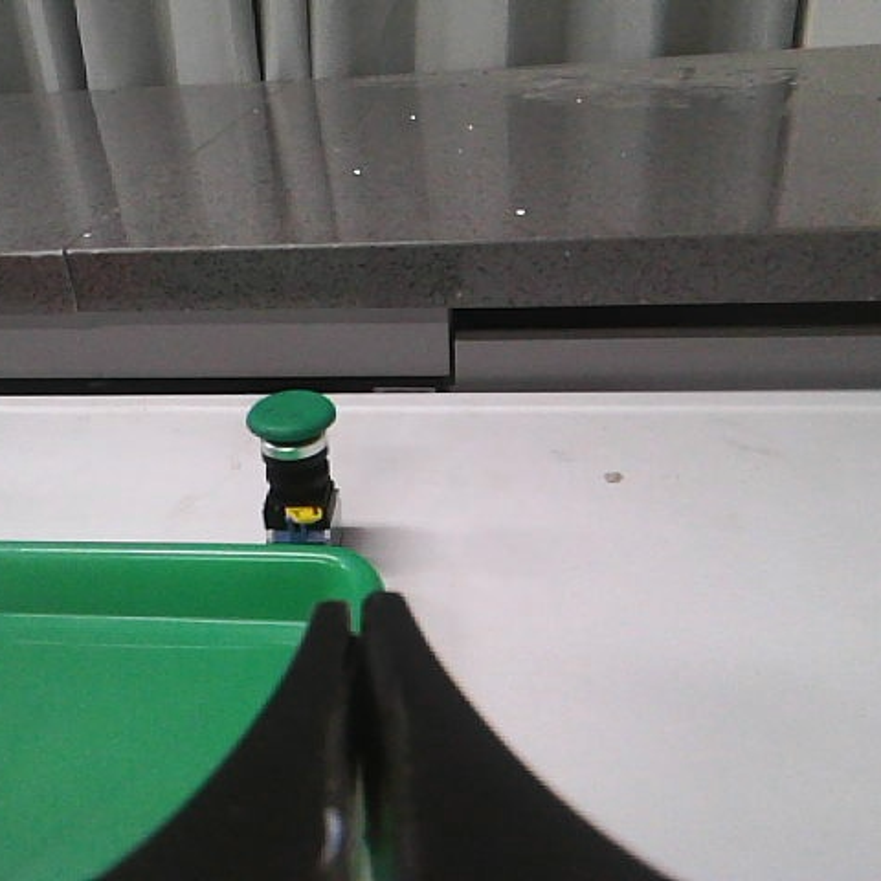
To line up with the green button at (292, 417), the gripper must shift left.
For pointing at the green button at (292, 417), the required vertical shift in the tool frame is down.
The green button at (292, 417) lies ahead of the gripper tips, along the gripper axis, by 26 cm.
